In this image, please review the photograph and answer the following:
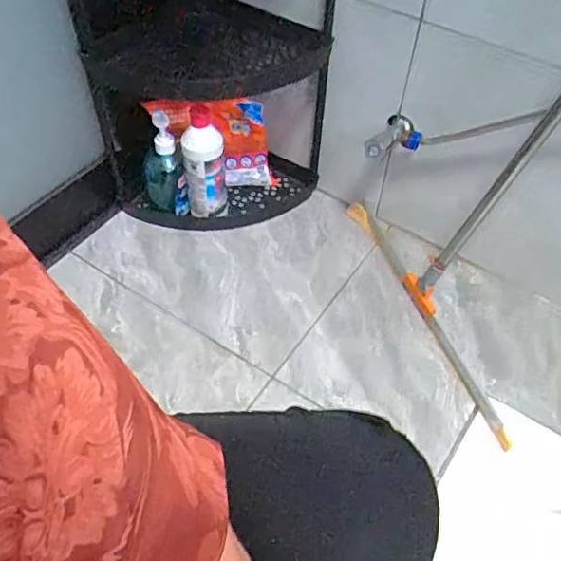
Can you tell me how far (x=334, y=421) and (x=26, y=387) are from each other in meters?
0.19

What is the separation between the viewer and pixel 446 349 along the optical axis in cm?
80.9

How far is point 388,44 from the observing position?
794 mm

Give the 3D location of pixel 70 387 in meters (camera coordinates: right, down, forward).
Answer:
(-0.063, 0.032, 0.169)

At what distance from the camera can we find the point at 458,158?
2.582 feet

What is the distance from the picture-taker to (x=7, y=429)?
0.15 metres

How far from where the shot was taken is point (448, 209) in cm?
89.3

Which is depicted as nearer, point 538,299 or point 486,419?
point 486,419

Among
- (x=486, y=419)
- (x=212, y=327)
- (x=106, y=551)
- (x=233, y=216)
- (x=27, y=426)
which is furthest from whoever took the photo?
(x=233, y=216)

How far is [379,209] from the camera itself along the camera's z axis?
969mm

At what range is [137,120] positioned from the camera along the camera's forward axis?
838 mm

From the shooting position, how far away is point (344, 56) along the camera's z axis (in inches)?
35.06

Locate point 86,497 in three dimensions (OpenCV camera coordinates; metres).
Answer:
(-0.062, 0.069, 0.179)

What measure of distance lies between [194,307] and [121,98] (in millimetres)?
326

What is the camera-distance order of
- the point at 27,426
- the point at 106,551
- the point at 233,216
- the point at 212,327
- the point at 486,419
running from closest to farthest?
1. the point at 27,426
2. the point at 106,551
3. the point at 486,419
4. the point at 212,327
5. the point at 233,216

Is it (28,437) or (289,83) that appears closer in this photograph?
(28,437)

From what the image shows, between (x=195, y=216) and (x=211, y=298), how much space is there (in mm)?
152

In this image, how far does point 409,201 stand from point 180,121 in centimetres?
39.0

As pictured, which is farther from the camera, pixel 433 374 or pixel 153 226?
pixel 153 226

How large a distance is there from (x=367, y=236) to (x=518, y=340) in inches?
11.44

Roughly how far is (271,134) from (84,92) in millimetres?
297

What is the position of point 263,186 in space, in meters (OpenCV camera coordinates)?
(-0.030, -0.167, 0.996)

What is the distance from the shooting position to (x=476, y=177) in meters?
0.80
